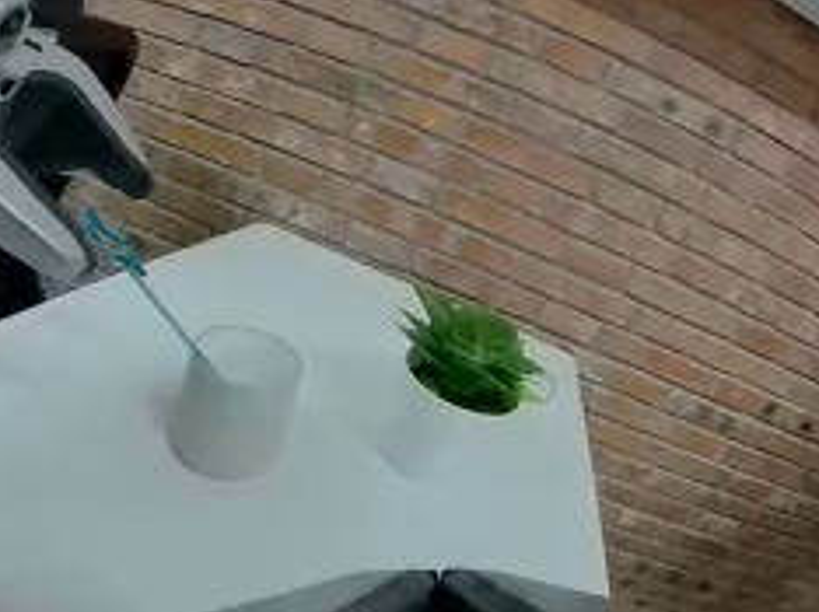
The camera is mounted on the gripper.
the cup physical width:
8.2 centimeters.
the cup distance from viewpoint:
36.1 centimeters.
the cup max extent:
12.1 centimeters.
